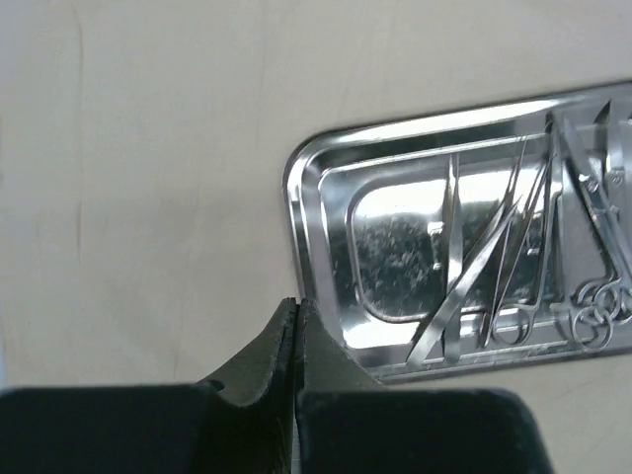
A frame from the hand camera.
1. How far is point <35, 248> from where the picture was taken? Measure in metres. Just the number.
0.260
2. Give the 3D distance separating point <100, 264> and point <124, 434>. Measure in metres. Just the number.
0.264
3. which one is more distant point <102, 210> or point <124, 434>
point <102, 210>
